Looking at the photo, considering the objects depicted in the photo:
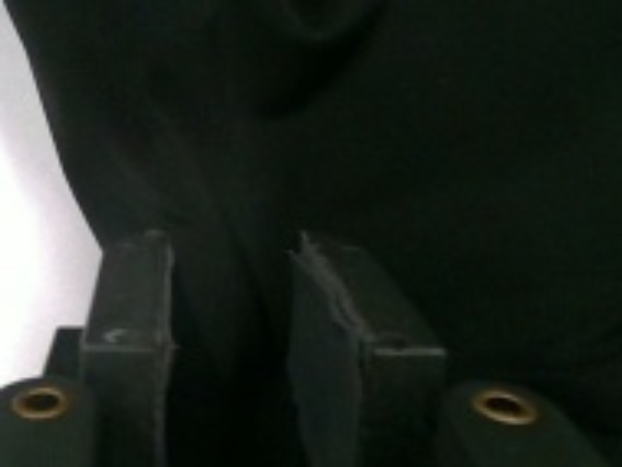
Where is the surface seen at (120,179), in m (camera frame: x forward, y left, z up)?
(0.099, 0.027, 0.008)

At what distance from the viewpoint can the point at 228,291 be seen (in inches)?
3.88

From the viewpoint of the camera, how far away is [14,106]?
0.121 meters

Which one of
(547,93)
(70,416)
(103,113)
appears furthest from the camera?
(547,93)

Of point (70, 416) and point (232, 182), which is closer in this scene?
point (70, 416)

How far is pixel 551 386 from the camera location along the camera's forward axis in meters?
0.103

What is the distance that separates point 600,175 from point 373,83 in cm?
3.5

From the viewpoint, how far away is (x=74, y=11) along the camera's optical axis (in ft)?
0.340

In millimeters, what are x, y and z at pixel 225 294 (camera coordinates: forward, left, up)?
(98, 12, -8)

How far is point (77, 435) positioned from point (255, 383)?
0.040 meters

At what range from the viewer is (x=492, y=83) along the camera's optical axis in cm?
12.0

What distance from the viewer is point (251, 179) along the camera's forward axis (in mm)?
106

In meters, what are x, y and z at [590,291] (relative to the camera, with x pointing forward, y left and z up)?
(0.108, -0.037, -0.008)

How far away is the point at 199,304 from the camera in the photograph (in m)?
0.096

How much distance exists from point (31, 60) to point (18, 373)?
48mm

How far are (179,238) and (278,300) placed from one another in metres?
0.016

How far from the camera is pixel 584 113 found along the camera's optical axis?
119 millimetres

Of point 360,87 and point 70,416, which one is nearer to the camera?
point 70,416

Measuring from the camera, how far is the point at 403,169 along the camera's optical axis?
11.3 centimetres

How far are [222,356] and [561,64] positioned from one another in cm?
7.2

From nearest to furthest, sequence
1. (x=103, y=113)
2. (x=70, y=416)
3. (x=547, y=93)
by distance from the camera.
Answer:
(x=70, y=416) < (x=103, y=113) < (x=547, y=93)

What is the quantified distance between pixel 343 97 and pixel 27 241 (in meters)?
0.056
